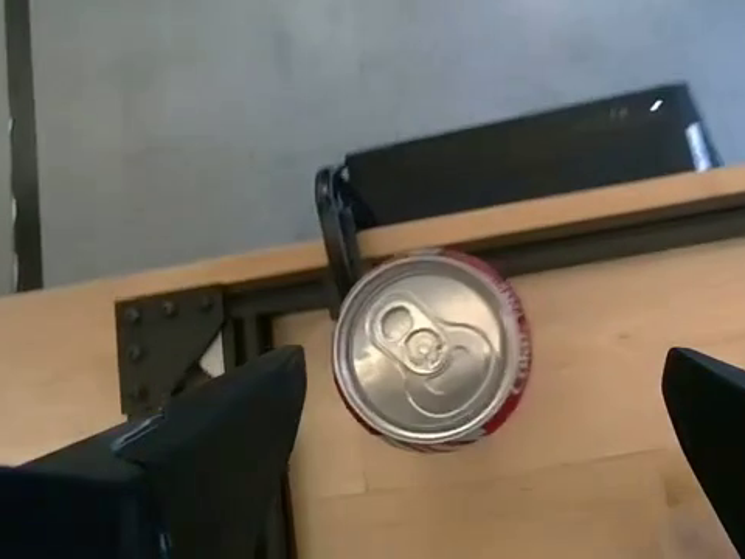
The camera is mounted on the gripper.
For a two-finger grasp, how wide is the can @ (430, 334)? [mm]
roughly 60 mm

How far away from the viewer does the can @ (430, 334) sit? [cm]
Somewhere near 15.1 cm.

